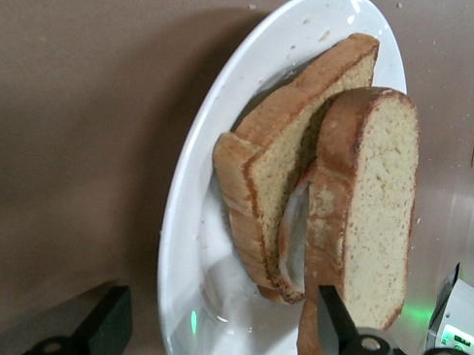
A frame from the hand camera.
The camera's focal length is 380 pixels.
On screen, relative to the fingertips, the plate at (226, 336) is lower.
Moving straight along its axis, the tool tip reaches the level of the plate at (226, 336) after 0.7 inches.
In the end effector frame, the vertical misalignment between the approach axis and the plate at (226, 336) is 1.1 inches down.
